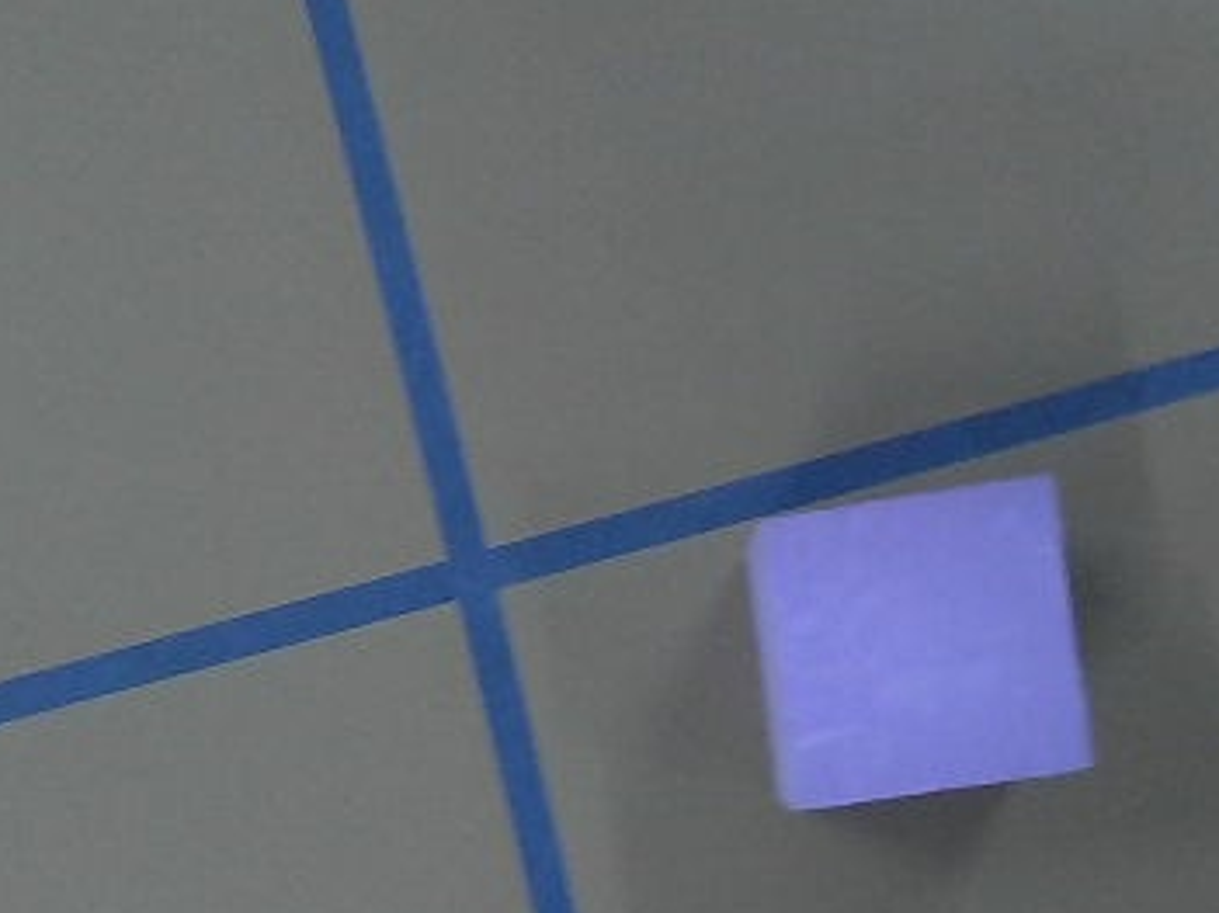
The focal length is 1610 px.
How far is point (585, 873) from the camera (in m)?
0.391
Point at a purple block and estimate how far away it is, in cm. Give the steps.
Position in the image: (915, 616)
Opposite edges: (761, 666), (1070, 622)
Size in the image = sqrt((1070 - 761)^2 + (666 - 622)^2) = 312 px
Actual size: about 6.3 cm
Distance = focal length * actual size / size in the image = 1610 * 6.3 / 312 = 32.5 cm
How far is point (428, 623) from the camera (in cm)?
39.2
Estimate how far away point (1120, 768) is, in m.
0.390
